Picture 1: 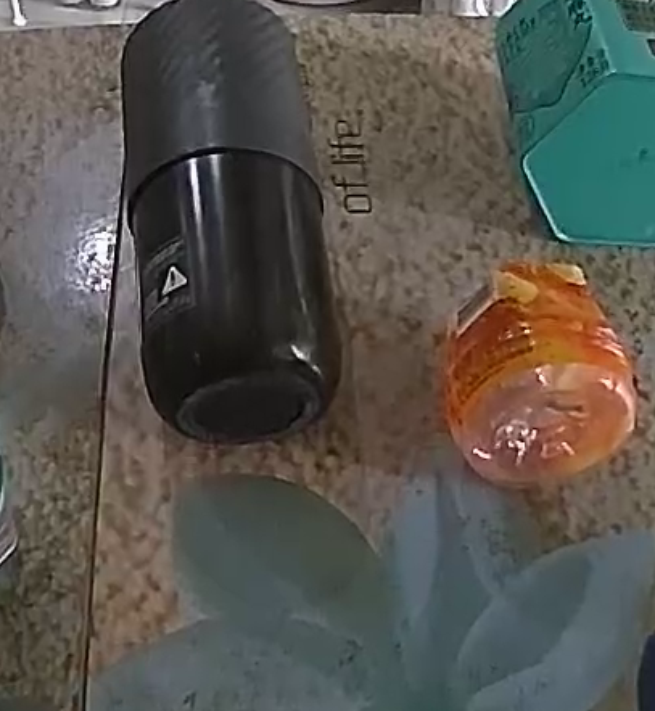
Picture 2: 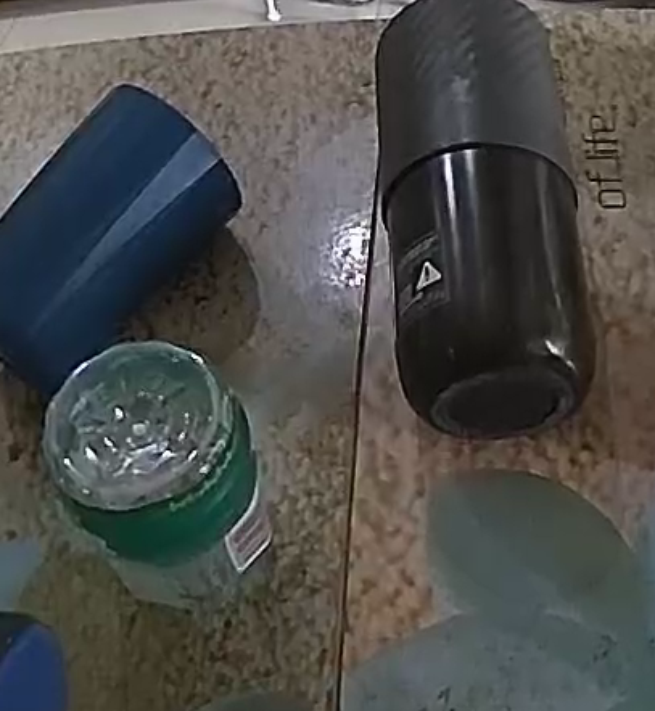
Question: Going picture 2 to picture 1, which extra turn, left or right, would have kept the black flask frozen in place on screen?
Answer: left

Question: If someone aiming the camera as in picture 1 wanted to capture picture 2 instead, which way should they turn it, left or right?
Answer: left

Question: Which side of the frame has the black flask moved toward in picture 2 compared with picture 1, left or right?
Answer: right

